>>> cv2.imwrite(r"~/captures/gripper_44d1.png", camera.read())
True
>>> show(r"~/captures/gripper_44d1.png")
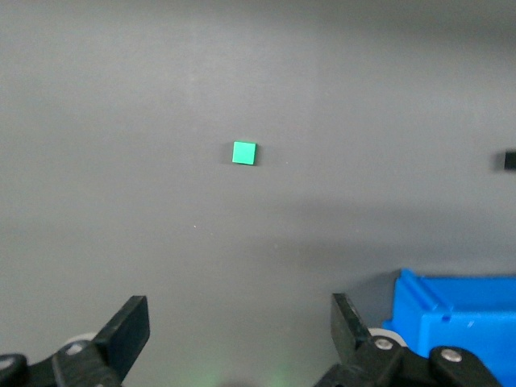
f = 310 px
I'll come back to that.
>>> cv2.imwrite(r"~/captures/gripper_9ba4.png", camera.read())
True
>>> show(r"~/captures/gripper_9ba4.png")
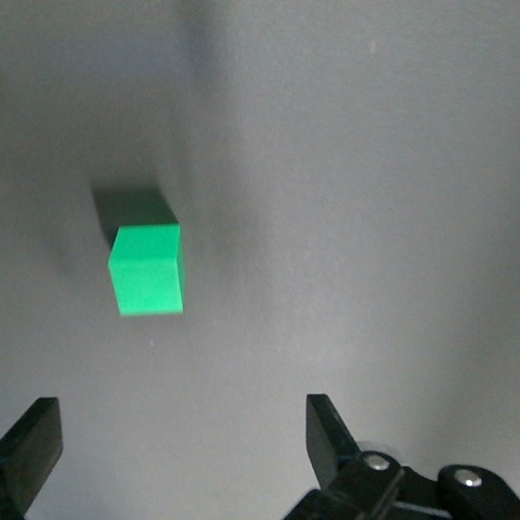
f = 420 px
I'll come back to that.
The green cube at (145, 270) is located 0.078 meters from the end effector's fingertips.
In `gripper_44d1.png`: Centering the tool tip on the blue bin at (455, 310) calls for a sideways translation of 0.306 meters to the right.
